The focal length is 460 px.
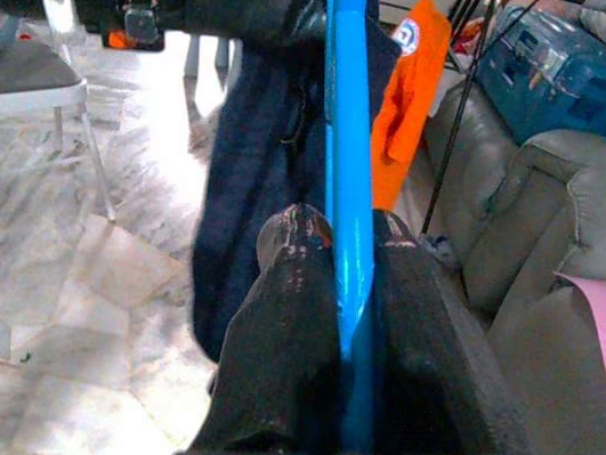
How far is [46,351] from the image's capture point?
91.2 centimetres

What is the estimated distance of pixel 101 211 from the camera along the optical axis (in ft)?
3.998

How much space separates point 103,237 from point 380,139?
0.741 meters

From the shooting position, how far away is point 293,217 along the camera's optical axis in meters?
0.080

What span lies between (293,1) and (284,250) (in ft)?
0.626

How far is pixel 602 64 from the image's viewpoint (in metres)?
0.952

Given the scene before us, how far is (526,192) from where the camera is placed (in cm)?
99.5

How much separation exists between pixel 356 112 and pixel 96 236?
1186mm

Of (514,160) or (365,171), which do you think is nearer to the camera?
(365,171)

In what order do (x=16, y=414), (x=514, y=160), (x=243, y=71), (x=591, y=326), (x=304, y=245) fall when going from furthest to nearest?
(x=514, y=160) > (x=16, y=414) > (x=591, y=326) > (x=243, y=71) > (x=304, y=245)

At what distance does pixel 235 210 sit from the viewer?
0.849 feet

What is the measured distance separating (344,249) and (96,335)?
1.003 metres

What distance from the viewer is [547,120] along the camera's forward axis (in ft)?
3.337

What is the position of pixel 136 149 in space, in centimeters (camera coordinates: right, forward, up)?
(-52.1, 145.2, 24.3)

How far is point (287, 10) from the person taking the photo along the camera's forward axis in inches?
8.89

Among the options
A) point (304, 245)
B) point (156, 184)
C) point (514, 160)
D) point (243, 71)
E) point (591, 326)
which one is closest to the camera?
point (304, 245)

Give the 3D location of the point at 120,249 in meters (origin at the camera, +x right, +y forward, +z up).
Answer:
(-0.446, 1.136, -0.053)

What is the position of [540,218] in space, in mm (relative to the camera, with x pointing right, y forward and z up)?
(481, 936, 18)

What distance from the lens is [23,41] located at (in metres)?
1.095

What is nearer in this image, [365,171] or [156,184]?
[365,171]

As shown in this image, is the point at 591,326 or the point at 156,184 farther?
the point at 156,184

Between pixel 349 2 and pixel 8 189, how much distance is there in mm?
1369

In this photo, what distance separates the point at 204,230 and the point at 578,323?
66.6cm
